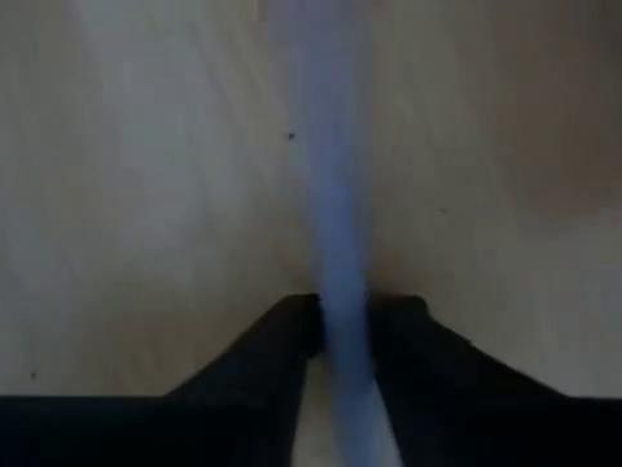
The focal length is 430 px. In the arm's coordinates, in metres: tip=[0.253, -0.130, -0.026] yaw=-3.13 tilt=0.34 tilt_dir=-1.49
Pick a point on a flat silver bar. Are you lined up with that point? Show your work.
Flat silver bar: pixel (336, 195)
Going straight down, the gripper lands at: (331, 308)
Gap right in the image ≈ -0.001 m
Gap up in the image ≈ 0.028 m
Image right, in the arm's axes = (cos(yaw), sin(yaw)) = (cos(-3.13), sin(-3.13)) = (-1.000, -0.012)
Image up, in the arm's axes = (-sin(yaw), cos(yaw)) = (0.012, -1.000)
Move = gap right × image right + gap up × image up = -0.001 × (-1.000, -0.012) + 0.028 × (0.012, -1.000) = (0.001, -0.028) m
Target = tip + move = (0.253, -0.130) + (0.001, -0.028) = (0.254, -0.158) m
Distance to move = √(0.001² + (-0.028)²) = 0.028 m
Lined up (within 0.02 m)? 0.028 ≥ 0.02, so no
